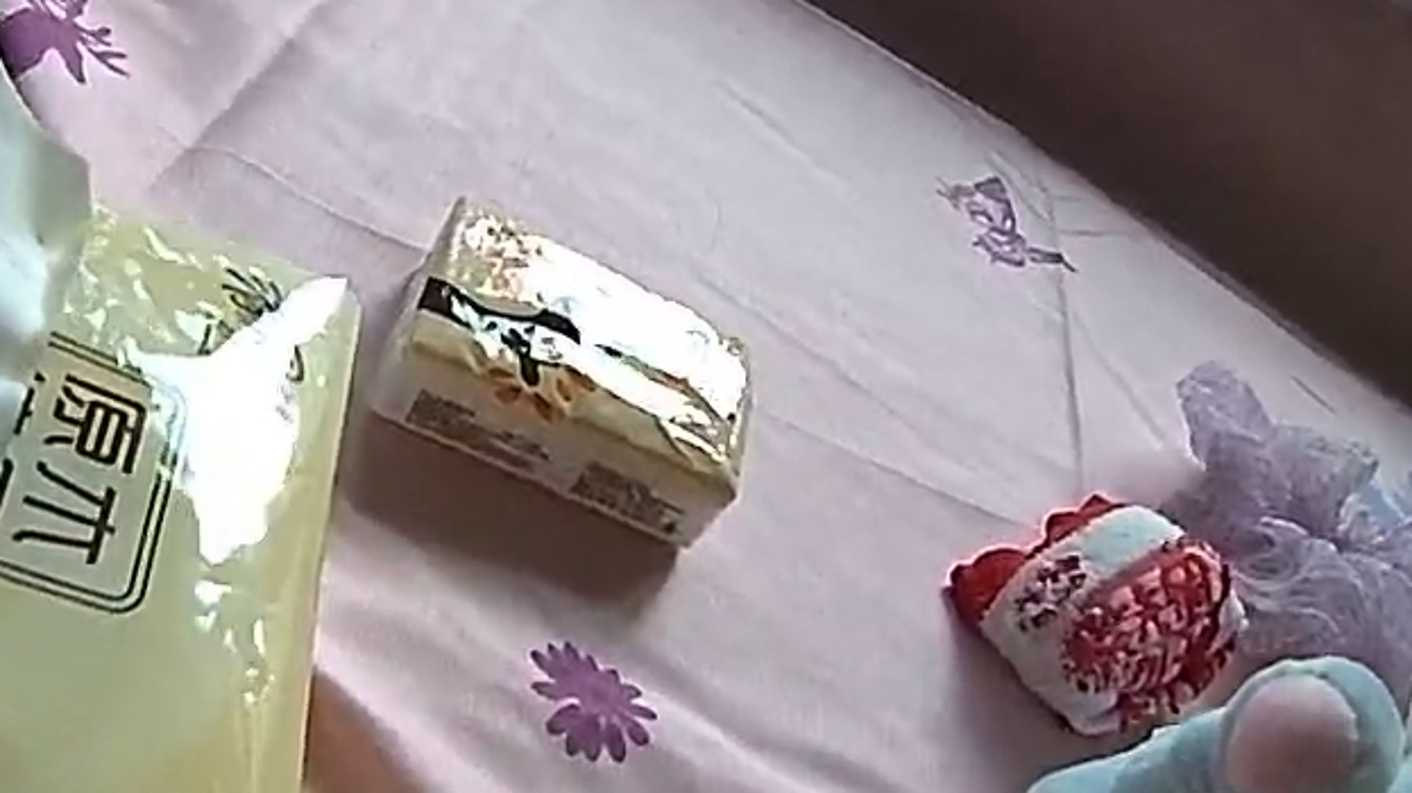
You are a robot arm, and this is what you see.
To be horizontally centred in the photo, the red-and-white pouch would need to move left.
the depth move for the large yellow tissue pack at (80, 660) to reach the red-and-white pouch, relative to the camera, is farther
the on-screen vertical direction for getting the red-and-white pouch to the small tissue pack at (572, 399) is up
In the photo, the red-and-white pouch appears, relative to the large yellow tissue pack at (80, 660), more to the right.
